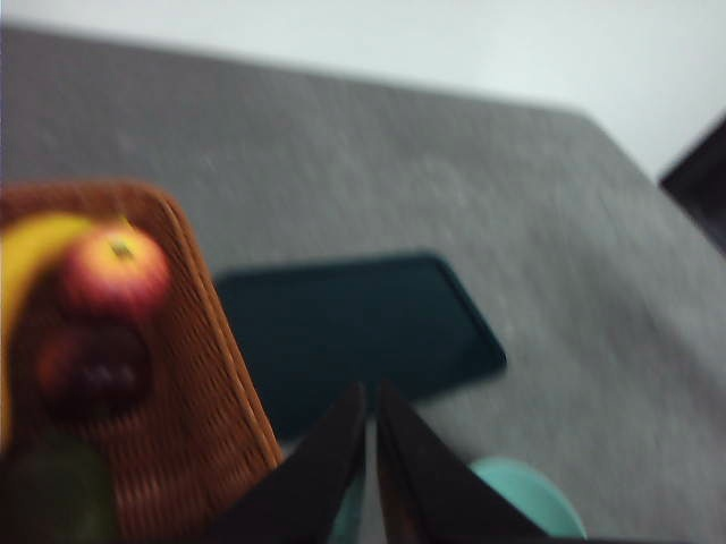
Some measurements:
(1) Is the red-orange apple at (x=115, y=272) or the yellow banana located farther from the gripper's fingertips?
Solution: yellow banana
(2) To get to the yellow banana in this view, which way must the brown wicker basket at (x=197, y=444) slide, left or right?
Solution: left
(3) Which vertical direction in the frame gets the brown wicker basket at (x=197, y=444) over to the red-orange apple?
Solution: up
